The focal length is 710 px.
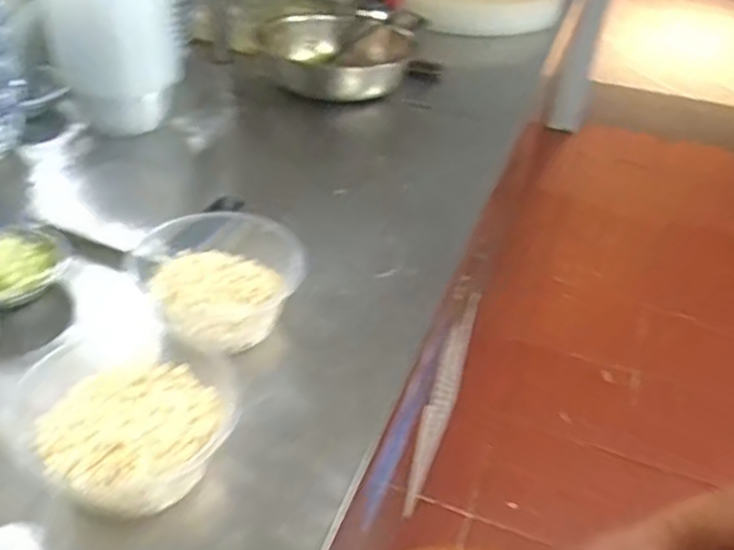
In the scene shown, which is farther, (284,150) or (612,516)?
(612,516)

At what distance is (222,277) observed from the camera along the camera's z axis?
0.707m

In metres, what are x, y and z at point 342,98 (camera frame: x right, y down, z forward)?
(-0.043, -0.286, 1.153)

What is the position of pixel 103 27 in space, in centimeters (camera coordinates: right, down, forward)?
(-36.1, -33.7, 95.1)

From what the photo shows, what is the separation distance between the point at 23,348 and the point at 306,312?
306 millimetres

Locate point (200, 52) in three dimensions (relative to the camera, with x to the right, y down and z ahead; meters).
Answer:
(-0.311, -0.410, 1.299)

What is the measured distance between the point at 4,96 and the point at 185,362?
1.668 ft

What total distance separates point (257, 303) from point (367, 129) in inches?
21.96

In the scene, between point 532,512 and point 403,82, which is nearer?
point 403,82

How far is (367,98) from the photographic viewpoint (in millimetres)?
1155

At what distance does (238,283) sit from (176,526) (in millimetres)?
249

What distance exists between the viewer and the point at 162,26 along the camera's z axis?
100.2 cm

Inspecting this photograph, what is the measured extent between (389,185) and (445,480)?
2.120ft

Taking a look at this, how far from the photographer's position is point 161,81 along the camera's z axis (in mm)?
1028

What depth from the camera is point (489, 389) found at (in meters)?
1.632

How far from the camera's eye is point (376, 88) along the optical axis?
114.6 cm

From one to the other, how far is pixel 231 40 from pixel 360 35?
0.236m

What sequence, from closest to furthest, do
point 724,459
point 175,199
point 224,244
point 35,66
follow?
point 224,244 → point 175,199 → point 35,66 → point 724,459

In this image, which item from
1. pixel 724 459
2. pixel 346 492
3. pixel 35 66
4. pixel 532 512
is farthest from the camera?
pixel 724 459

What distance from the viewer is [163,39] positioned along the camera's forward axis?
101.0 centimetres

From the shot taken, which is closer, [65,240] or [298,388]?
[298,388]

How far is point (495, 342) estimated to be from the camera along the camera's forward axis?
1.659 meters

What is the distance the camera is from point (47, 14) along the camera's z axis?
3.049 ft
